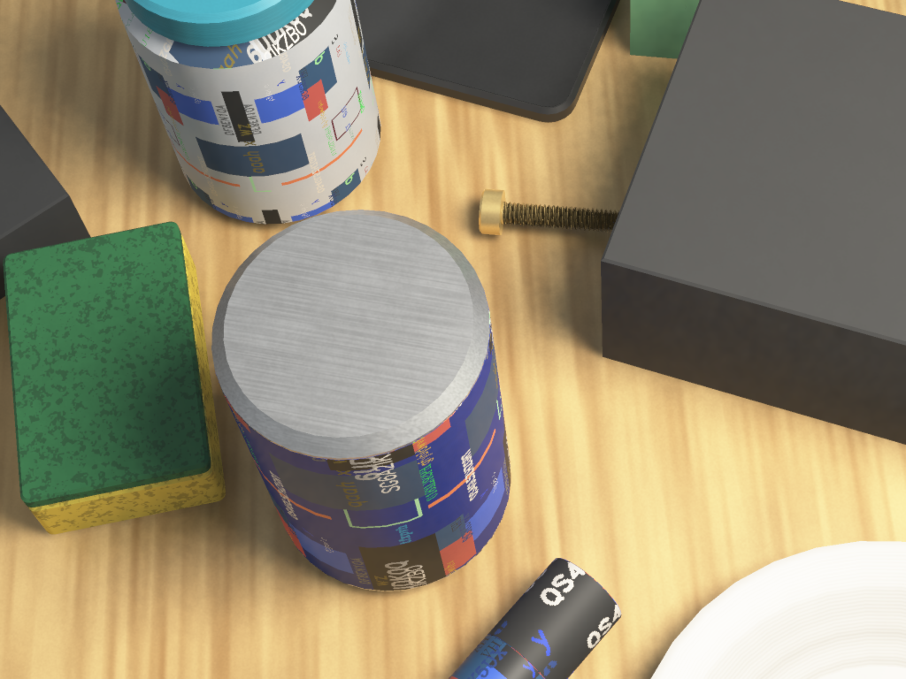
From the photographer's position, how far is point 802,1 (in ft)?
1.827

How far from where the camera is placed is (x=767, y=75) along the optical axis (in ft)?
1.788

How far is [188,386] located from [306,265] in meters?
0.095

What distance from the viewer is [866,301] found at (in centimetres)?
50.7

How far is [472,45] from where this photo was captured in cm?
62.9

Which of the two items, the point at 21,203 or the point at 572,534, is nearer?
the point at 572,534

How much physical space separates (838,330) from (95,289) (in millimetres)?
233

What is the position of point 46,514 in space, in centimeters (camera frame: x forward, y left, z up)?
(54.9, 12.5, -5.4)

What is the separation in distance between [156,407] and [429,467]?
116mm

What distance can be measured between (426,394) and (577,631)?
0.330 feet

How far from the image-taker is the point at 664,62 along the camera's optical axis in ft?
2.063

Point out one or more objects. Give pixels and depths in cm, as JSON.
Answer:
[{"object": "bolt", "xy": [536, 215], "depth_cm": 59.2}]

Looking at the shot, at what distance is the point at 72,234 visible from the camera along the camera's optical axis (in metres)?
0.604

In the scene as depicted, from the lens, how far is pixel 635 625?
21.07 inches

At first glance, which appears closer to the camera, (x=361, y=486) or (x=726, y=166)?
(x=361, y=486)

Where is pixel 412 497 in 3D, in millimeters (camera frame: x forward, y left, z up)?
(482, 11, -43)

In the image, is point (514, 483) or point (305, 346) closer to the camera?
point (305, 346)

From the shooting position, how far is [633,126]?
61.7 centimetres
